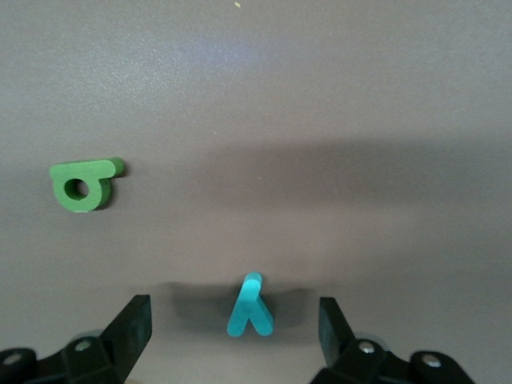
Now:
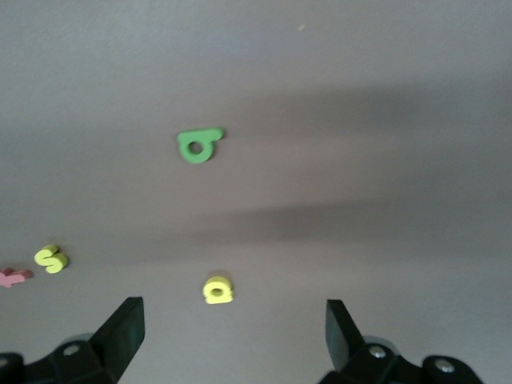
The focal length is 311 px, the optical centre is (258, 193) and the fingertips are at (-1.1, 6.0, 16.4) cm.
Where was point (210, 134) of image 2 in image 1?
[98, 167]
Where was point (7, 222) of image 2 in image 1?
out of view
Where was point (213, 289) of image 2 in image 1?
out of view
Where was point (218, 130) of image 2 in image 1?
[110, 162]
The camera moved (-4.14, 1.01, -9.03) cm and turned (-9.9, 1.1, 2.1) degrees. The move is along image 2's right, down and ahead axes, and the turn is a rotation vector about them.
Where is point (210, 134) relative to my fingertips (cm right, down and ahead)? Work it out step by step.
Same point in image 1: (98, 167)
Lens distortion: small
With the camera's turn undone = (98, 167) rotated by (9.9, -1.1, -2.1) degrees = (84, 117)
Shift in x = 84 − 210 = -126 px
Pixels from centre = 84 − 258 = -174 px
Depth = (focal length × move right − pixels from centre × move ahead) ÷ shift = (311 × (-4.14) − (-174) × (-9.03)) ÷ (-126) = (-1287.54 − 1571.22) ÷ (-126) = -2858.76 ÷ (-126) = 22.7 cm
Right of the camera = (x − centre x) × depth ÷ focal length = (210 − 258) × 22.7 ÷ 311 = -3.5 cm
Down from the camera = (y − centre y) × depth ÷ focal length = (134 − 193) × 22.7 ÷ 311 = -4.3 cm
From the fingertips = (right, down, depth) − fingertips = (-3.5, -4.3, 22.7) − (-1.1, 6.0, 16.4) = (-2.4, -10.3, 6.3) cm
Between the fingers? no
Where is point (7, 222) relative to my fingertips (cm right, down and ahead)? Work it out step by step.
Same point in image 1: out of view, so can't triangulate
Estimated depth ≈ 26.8 cm
Right of the camera ≈ -21.9 cm
Down from the camera ≈ 2.5 cm
From the fingertips = (right, down, depth) − fingertips = (-21.9, 2.5, 26.8) − (-1.1, 6.0, 16.4) = (-20.8, -3.5, 10.4) cm
Between the fingers? no
